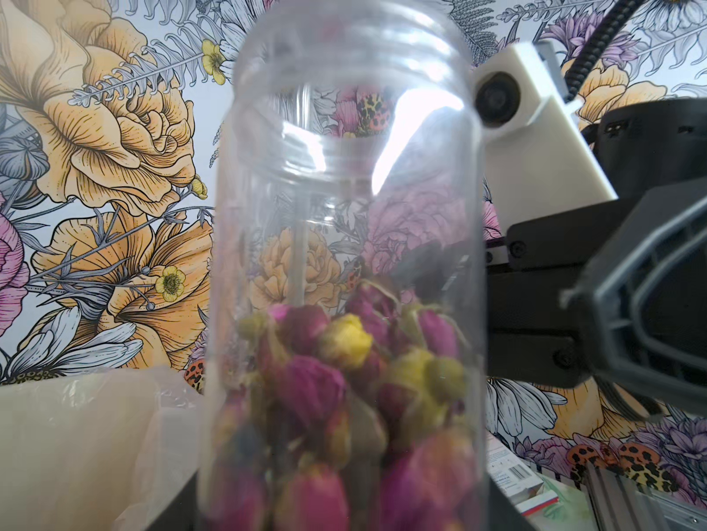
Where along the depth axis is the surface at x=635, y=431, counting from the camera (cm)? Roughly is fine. 57 centimetres
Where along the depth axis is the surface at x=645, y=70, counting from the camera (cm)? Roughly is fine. 50 centimetres
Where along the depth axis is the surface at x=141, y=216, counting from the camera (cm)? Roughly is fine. 50 centimetres
